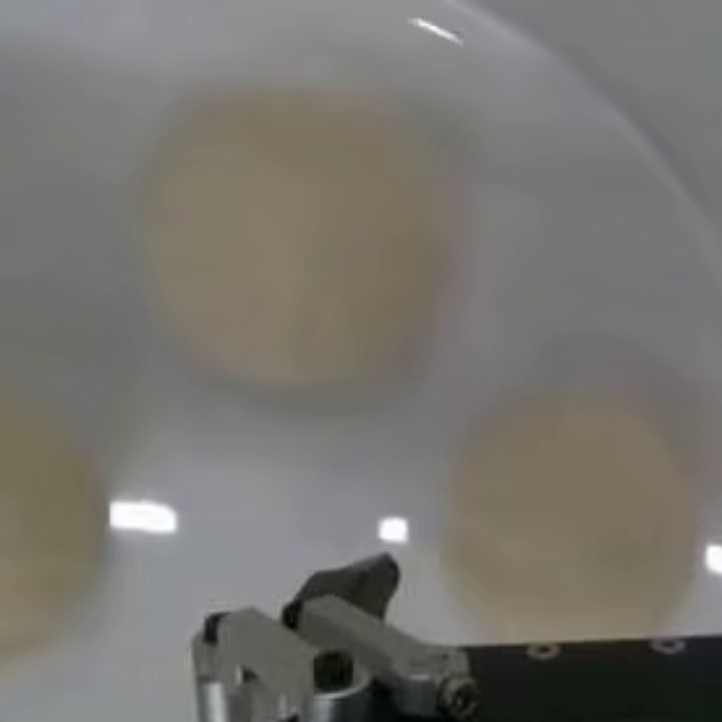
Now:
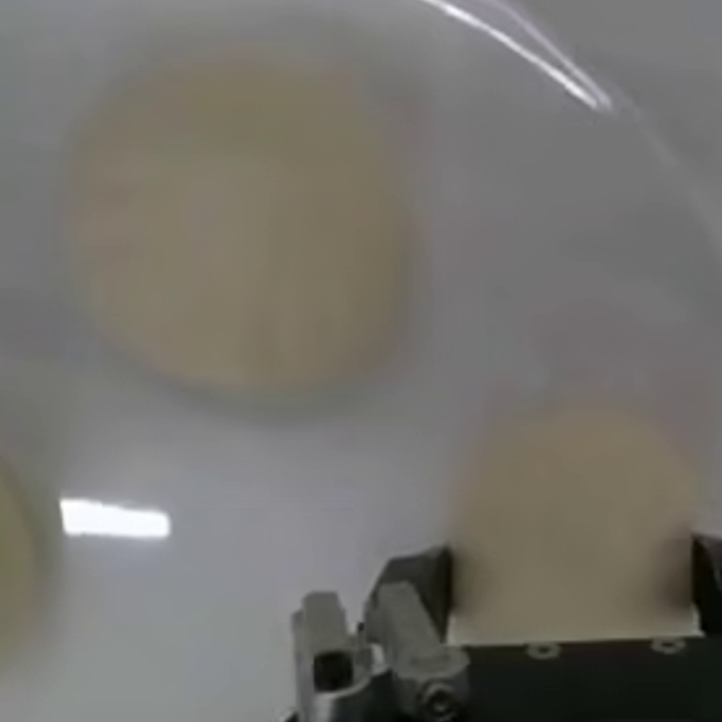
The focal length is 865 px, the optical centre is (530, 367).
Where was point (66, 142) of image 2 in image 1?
[137, 159]
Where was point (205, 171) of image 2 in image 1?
[258, 188]
